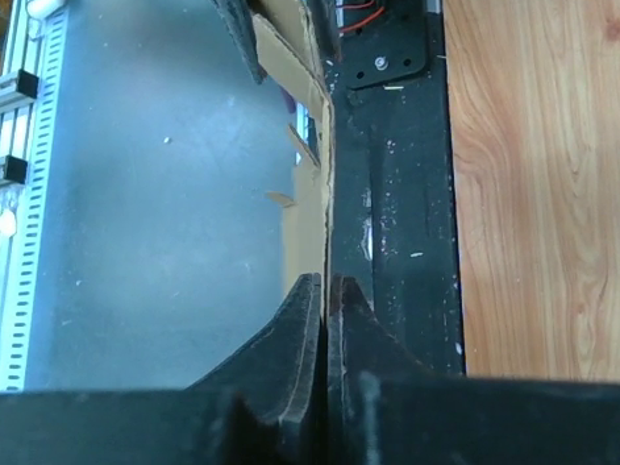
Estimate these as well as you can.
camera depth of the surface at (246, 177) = 49.8 cm
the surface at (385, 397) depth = 3.4 cm
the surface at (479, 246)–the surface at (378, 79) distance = 15.5 cm
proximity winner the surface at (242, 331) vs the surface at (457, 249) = The surface at (457, 249)
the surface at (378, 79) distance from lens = 44.2 cm
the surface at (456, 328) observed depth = 38.2 cm
